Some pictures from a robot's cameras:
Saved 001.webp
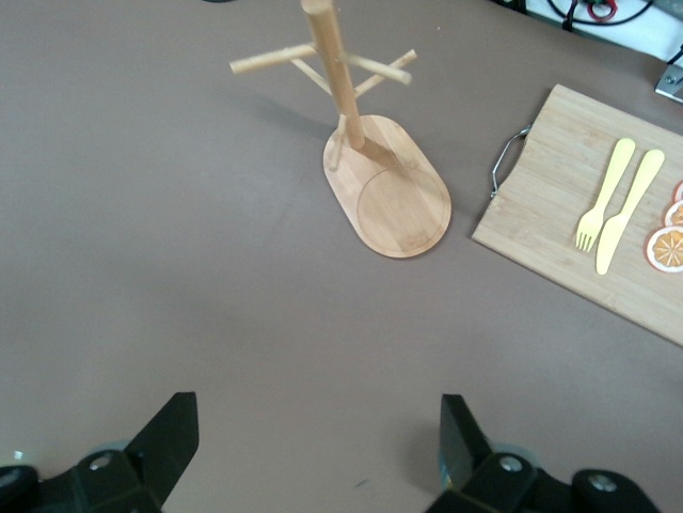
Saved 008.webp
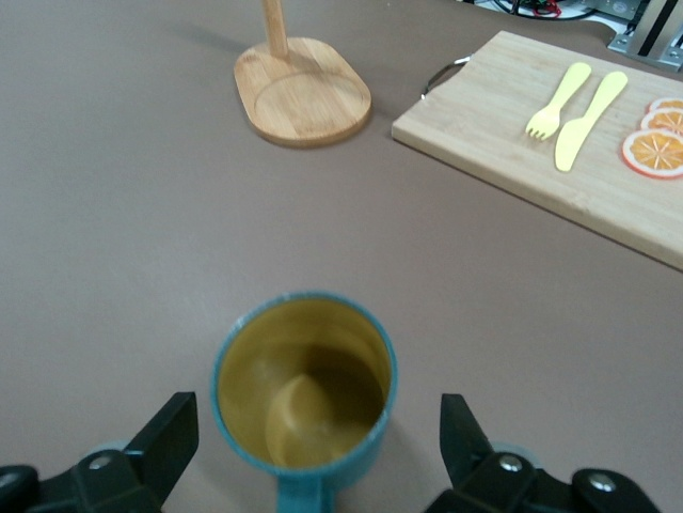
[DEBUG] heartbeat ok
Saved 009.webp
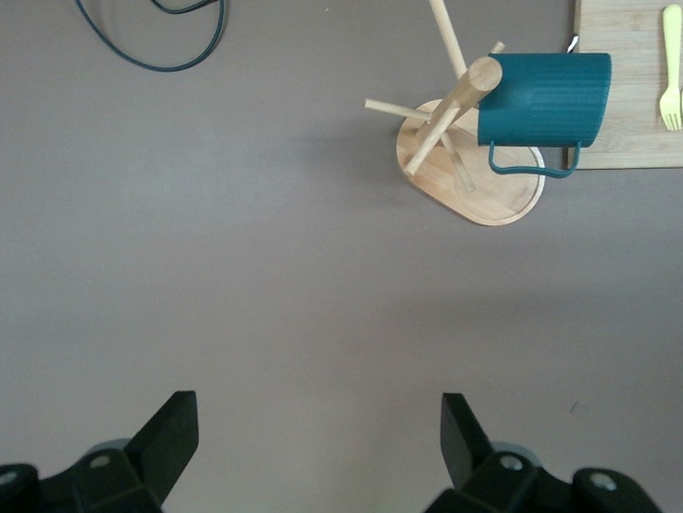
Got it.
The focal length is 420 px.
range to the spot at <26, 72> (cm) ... 59.1
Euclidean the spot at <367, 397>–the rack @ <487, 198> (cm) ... 34.6
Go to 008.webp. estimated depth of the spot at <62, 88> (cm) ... 51.6
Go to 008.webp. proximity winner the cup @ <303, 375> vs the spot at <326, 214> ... cup @ <303, 375>
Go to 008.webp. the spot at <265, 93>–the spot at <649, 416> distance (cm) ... 45.4
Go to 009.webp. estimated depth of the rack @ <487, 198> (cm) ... 58.6
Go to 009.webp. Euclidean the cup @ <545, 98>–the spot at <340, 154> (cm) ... 30.5
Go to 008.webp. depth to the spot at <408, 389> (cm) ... 27.2
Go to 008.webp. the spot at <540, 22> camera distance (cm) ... 55.7
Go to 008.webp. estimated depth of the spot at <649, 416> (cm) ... 25.4
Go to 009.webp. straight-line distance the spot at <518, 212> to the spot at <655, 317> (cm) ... 26.7
